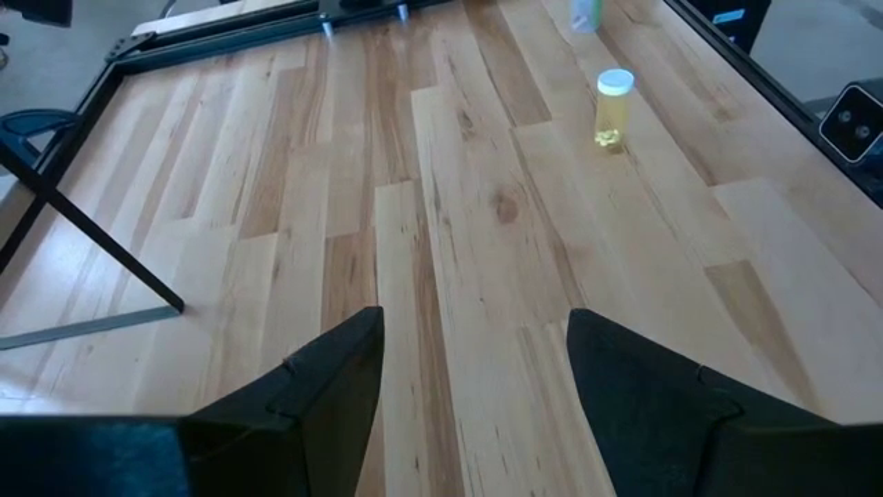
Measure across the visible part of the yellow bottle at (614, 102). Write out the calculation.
True span ≈ 6.7 cm
Edge pixels: (612, 147), (616, 70)
Apparent span = √((616 - 612)² + (147 - 70)²) = 77 px
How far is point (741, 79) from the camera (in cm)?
41.8
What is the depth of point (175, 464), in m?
0.04
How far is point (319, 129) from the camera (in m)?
0.48
